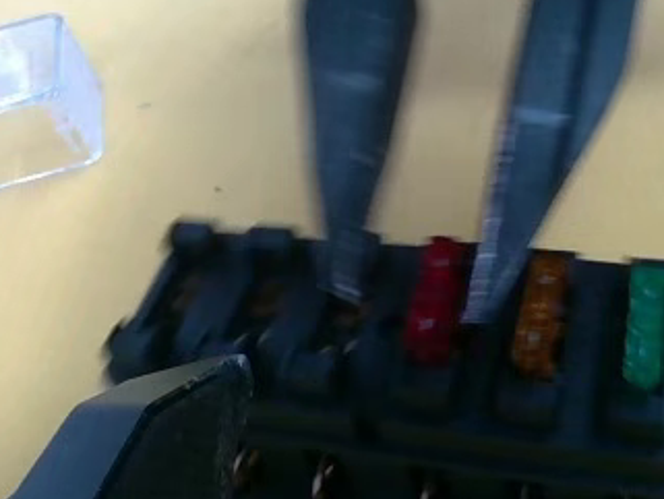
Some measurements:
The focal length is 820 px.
Q: The red fuse at (439, 303) — depth?
A. 177 mm
B. 126 mm
A: B.
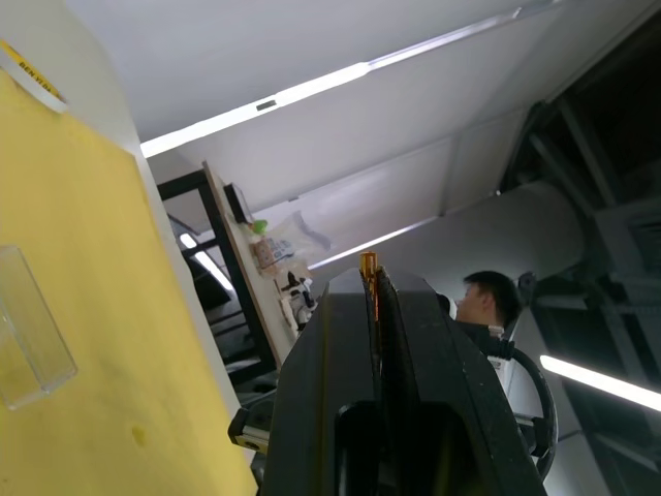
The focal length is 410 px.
Q: The spot at (396, 327) — depth?
A. 104 mm
B. 50 mm
C. 72 mm
A: C.
